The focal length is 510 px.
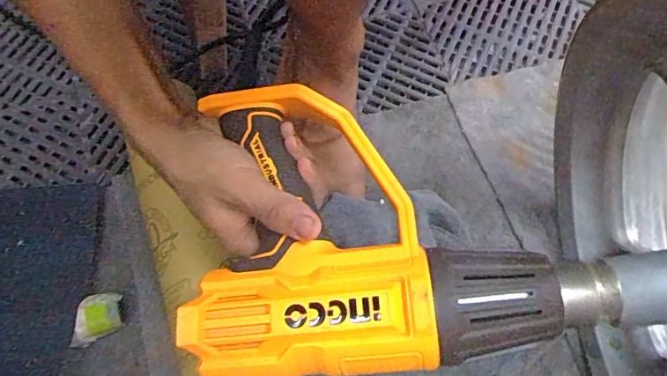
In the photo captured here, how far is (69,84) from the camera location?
0.565 metres

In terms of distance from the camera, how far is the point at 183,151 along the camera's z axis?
0.320 meters

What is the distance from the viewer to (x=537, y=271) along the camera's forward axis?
11.21 inches

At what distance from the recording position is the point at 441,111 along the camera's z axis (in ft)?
1.797

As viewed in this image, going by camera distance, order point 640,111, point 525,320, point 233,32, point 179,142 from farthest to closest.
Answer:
point 233,32, point 640,111, point 179,142, point 525,320

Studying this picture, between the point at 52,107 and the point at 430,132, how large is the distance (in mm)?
409

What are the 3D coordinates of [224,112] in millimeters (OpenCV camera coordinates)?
(-77, -54, 359)

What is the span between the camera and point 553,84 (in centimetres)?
56.4

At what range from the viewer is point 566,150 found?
444 millimetres

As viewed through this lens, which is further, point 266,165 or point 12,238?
point 12,238

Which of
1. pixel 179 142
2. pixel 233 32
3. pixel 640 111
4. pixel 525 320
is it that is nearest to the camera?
pixel 525 320

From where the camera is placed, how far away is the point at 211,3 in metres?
0.488

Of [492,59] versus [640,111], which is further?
[492,59]

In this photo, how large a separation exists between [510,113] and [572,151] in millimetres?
122

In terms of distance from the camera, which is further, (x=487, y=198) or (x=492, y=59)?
(x=492, y=59)

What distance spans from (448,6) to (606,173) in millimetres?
290

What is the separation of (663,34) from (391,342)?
24.9 centimetres

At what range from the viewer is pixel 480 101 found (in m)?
0.553

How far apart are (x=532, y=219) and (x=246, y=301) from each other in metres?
0.323

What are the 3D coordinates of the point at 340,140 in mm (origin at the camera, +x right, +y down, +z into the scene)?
(7, -46, 483)

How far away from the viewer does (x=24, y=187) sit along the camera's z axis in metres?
0.513

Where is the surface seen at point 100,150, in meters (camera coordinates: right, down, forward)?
(-0.241, -0.040, 0.534)

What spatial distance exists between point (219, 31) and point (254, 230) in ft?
0.875
